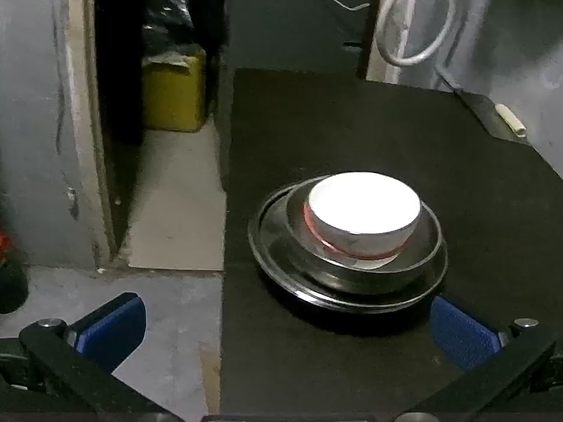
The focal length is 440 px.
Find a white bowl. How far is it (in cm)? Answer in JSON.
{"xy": [360, 213], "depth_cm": 31.3}
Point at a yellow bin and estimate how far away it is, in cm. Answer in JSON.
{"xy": [172, 90], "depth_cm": 180.1}
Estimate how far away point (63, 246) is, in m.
1.187
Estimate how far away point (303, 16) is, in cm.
125.7
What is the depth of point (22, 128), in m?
0.954
